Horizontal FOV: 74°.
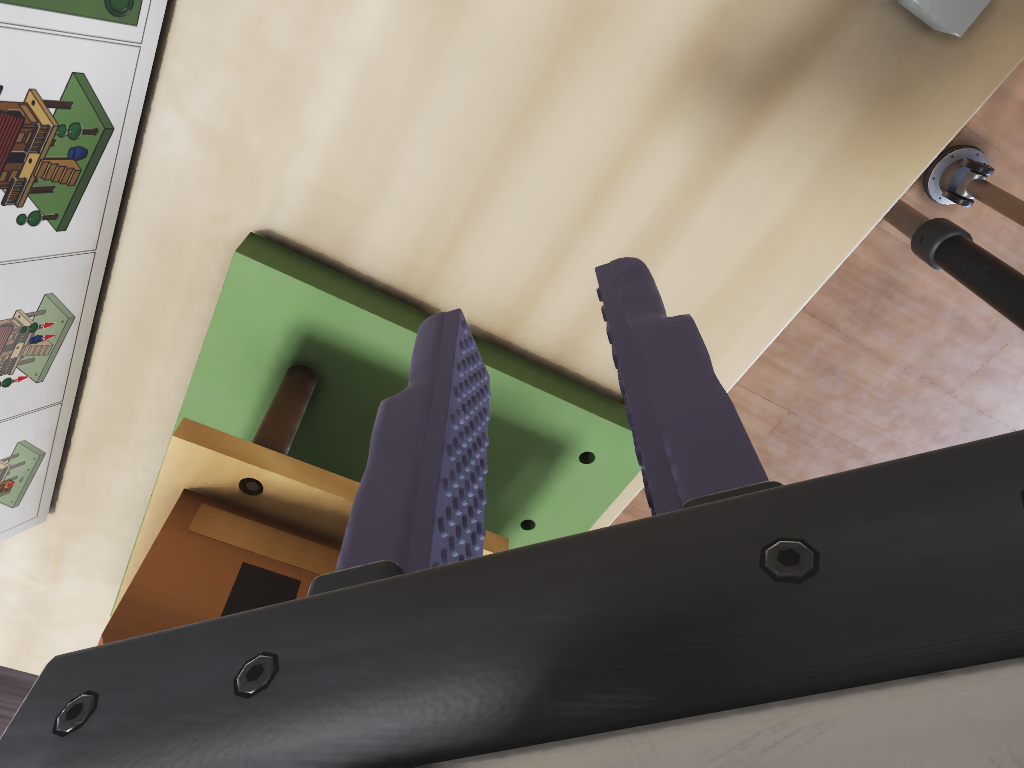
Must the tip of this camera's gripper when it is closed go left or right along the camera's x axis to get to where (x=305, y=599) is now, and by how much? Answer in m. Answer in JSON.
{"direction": "left", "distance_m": 0.028}

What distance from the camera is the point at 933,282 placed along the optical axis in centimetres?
126.5

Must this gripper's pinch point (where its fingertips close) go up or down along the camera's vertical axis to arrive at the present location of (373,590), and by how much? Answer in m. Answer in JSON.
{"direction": "down", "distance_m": 0.034}

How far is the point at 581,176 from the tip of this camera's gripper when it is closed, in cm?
18.6

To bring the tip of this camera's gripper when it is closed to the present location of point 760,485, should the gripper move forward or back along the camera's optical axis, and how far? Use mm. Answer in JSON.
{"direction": "back", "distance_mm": 73}

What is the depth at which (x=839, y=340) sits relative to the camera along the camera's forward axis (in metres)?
1.33

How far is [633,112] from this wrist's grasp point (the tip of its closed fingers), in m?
0.19

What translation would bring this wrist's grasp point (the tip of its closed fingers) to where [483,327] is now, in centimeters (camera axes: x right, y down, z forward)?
(-2.1, -1.7, 21.0)

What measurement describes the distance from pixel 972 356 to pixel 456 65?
142.6 cm

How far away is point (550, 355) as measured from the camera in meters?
0.37

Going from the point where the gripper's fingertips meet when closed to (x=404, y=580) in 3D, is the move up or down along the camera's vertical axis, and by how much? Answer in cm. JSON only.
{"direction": "down", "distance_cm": 3.3}

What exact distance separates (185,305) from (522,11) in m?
0.22

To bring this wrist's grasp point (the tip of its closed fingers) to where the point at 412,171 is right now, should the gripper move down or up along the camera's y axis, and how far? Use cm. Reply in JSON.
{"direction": "up", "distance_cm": 8.5}

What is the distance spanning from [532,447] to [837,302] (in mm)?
1108

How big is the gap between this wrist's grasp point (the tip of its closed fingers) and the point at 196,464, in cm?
18.7

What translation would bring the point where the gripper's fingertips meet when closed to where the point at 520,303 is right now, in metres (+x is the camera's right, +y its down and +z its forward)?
(-0.002, -0.029, 0.202)

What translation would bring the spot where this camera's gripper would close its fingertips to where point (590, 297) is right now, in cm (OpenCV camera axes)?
(3.4, -3.1, 20.0)

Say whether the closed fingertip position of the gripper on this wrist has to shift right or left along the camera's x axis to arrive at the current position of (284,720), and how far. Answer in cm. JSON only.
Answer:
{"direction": "left", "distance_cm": 2.6}

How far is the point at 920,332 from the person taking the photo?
1325 millimetres

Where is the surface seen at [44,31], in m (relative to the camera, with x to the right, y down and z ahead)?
(-0.166, -0.125, 0.242)
